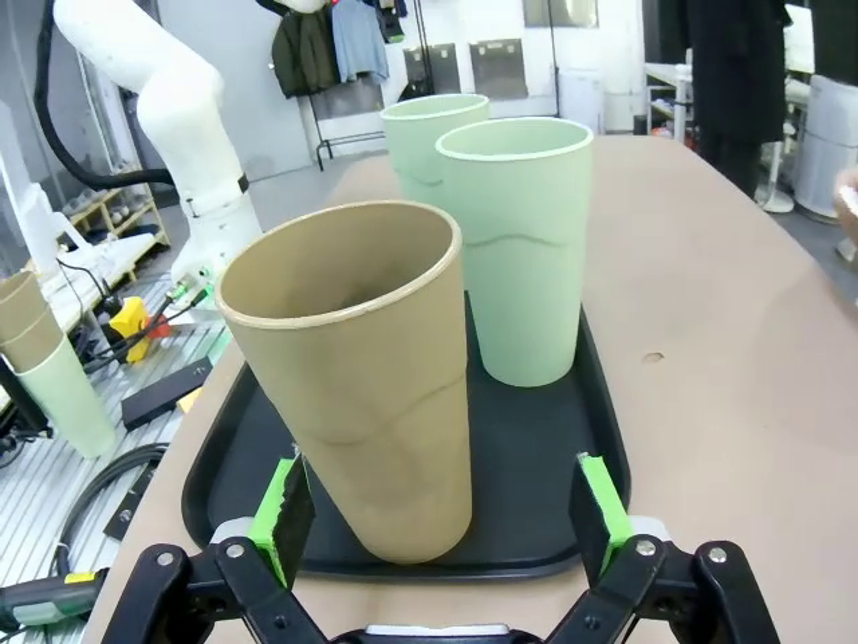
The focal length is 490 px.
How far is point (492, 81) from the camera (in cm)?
355.7
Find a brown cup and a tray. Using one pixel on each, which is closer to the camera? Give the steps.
Brown cup: pixel (338, 289), depth ≈ 21.1 cm
Tray: pixel (528, 432), depth ≈ 28.5 cm
Comparison: 21.1 < 28.5
Closer to the camera: brown cup
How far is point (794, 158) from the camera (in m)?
2.49
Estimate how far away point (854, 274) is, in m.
1.76
